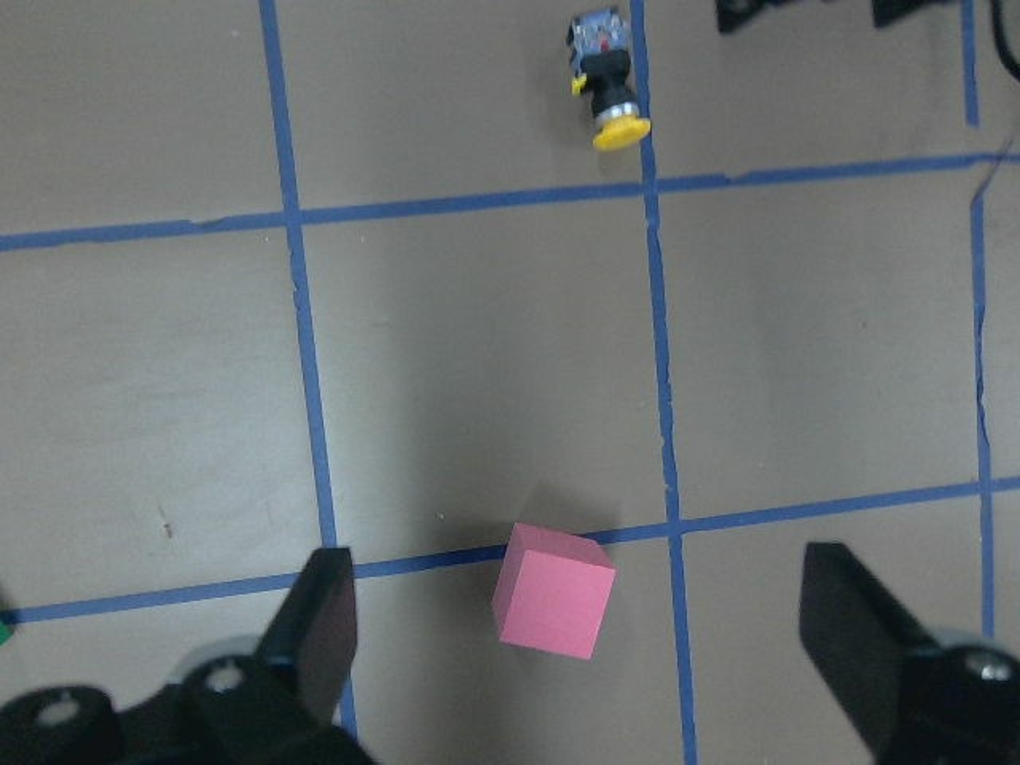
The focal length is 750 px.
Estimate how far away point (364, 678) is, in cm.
50.6
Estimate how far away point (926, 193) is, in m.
0.529
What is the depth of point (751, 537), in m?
0.532
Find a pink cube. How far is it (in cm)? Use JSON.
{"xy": [550, 598], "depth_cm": 45.5}
